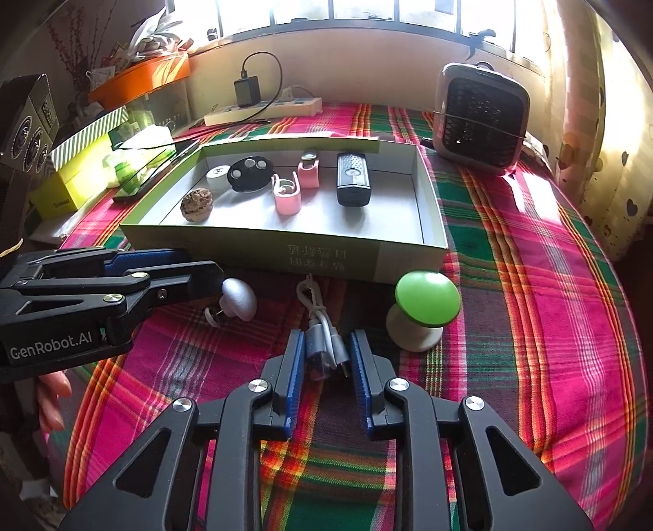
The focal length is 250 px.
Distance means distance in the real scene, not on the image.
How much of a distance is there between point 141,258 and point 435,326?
16.4cm

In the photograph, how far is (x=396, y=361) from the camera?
4.81 inches

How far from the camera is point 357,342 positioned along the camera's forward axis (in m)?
0.11

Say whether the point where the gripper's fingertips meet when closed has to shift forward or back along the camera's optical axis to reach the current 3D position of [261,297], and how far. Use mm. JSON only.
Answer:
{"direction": "forward", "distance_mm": 23}

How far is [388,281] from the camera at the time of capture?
0.15m

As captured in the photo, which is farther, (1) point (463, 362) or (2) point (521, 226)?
(2) point (521, 226)

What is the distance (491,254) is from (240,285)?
0.599 feet

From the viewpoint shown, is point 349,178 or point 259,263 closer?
point 259,263

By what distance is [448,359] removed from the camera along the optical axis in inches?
4.71

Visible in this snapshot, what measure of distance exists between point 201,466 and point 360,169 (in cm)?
22.0

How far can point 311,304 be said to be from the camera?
140 mm

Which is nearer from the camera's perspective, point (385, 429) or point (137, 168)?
point (385, 429)

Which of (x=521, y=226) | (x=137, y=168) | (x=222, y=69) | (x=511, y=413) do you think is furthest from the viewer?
(x=222, y=69)

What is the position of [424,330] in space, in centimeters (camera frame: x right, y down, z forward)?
(5.4, 3.0, 12.5)

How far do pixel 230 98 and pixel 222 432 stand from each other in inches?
27.35

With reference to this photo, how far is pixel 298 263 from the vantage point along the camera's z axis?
151 millimetres

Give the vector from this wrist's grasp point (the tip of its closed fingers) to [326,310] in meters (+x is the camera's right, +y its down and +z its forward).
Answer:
(0.000, -0.015, 0.015)

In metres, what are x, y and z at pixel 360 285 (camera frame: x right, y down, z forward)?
(0.022, 0.007, 0.154)

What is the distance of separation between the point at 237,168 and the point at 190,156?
0.07 metres

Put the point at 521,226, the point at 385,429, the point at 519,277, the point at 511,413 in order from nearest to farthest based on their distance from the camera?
the point at 385,429 < the point at 511,413 < the point at 519,277 < the point at 521,226

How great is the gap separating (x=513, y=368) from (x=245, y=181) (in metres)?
0.26

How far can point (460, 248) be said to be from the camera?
0.558ft

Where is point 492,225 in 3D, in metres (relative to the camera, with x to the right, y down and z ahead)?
(0.152, -0.044, 0.188)

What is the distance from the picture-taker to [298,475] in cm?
8.6

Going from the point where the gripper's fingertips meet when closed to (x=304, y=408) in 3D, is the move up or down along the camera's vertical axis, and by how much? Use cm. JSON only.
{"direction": "down", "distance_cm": 2.8}

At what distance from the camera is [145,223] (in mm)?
184

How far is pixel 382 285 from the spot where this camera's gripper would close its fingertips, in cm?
5.2
